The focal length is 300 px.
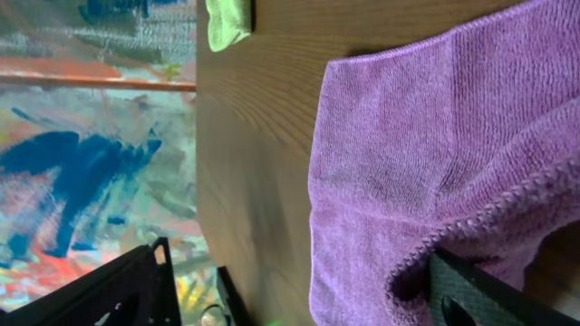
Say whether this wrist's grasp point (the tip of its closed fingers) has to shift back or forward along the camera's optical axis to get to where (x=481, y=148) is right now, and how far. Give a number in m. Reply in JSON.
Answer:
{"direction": "forward", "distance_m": 0.069}

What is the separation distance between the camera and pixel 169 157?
1.158 meters

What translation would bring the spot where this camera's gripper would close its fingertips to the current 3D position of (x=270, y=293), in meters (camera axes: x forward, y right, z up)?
(0.380, -0.027, -0.179)

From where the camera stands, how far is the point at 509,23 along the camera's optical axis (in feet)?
0.482

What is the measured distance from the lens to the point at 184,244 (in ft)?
4.324

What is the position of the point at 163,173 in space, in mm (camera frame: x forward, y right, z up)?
(1170, -494, -47)

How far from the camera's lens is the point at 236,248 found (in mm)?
620

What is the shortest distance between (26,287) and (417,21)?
1539 mm

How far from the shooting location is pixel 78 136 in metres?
1.006

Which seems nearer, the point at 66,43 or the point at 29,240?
the point at 66,43

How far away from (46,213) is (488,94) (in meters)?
1.338

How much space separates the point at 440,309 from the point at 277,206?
0.346 meters

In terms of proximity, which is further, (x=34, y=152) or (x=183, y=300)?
(x=183, y=300)

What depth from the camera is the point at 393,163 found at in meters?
0.219

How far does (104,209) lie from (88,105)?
40.1cm

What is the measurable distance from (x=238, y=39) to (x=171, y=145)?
0.757m

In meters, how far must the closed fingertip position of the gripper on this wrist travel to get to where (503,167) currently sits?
0.123

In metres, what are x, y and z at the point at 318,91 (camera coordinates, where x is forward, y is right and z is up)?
(0.311, 0.033, 0.075)

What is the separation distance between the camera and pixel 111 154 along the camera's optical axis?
3.503ft

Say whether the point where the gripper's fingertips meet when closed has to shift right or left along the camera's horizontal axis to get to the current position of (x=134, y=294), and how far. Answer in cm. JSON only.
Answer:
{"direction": "left", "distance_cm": 4.3}

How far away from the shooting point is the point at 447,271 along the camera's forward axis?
0.080 m

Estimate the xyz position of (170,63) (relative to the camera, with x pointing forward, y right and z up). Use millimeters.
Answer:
(1043, -415, 349)

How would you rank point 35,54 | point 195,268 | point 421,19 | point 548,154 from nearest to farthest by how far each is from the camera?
1. point 548,154
2. point 421,19
3. point 35,54
4. point 195,268

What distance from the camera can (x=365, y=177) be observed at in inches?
9.50

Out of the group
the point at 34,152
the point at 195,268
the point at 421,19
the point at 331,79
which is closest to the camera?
the point at 421,19

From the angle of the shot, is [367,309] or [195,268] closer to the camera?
[367,309]

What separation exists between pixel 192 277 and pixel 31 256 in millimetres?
625
